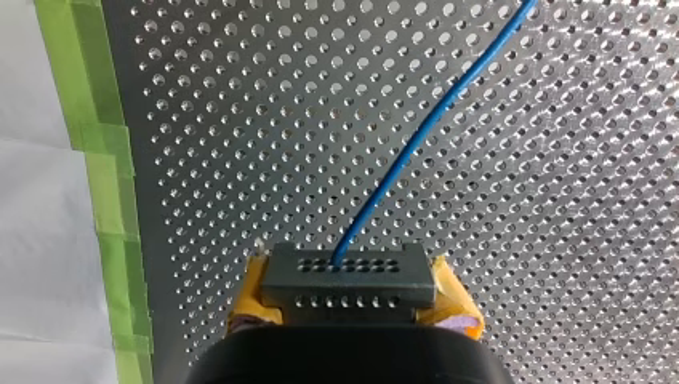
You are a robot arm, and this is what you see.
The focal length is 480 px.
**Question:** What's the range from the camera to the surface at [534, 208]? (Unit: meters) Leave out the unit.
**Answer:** 0.428

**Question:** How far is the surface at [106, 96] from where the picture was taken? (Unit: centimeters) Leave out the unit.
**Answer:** 38.9

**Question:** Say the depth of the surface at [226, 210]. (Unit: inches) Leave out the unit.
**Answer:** 17.2

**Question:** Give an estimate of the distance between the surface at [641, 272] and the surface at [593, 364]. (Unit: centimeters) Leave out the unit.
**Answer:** 12.2

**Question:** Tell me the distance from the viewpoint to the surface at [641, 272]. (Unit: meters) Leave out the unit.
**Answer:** 0.458

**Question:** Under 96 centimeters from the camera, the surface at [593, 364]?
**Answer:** Yes.

